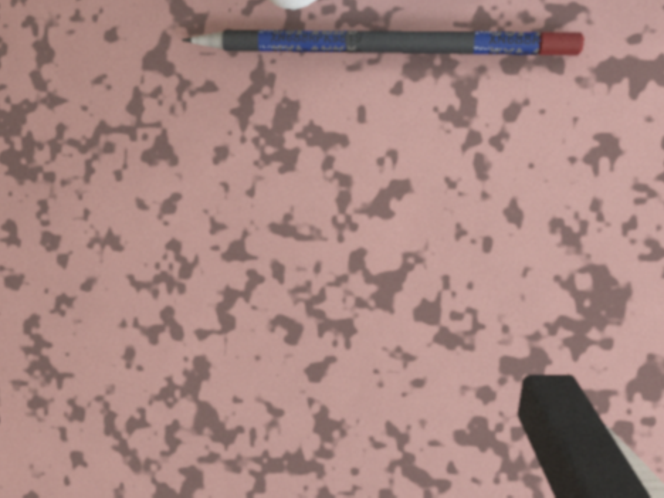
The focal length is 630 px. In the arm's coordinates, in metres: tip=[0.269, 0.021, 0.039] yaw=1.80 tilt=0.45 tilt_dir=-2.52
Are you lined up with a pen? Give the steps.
Pen: at (396, 41)
Spot straight below the gripper: (343, 315)
Offset right in the image ≈ 0.021 m
Offset up in the image ≈ 0.099 m
Image right, in the arm's axes = (cos(yaw), sin(yaw)) = (cos(1.80), sin(1.80)) = (-0.227, 0.974)
Image up, in the arm's axes = (-sin(yaw), cos(yaw)) = (-0.974, -0.227)
Move = offset right · image right + offset up · image up = 0.021 · (-0.227, 0.974) + 0.099 · (-0.974, -0.227) = (-0.101, -0.002) m
New position = tip + move = (0.269, 0.021) + (-0.101, -0.002) = (0.168, 0.019) m
Length of the move = √((-0.101)² + (-0.002)²) = 0.101 m
Lined up (within 0.02 m)? 0.101 ≥ 0.02, so no
